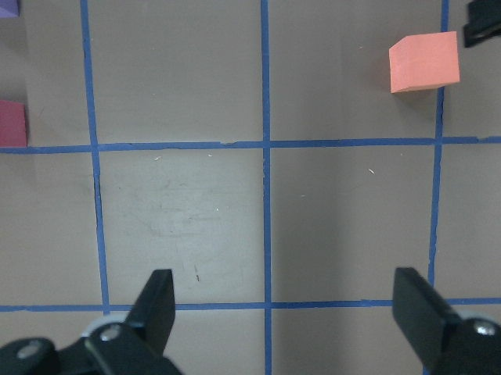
The physical width of the orange block at (423, 60) comes out to 3.3 inches.
The camera is separated from the orange block at (423, 60) by 17.2 inches.
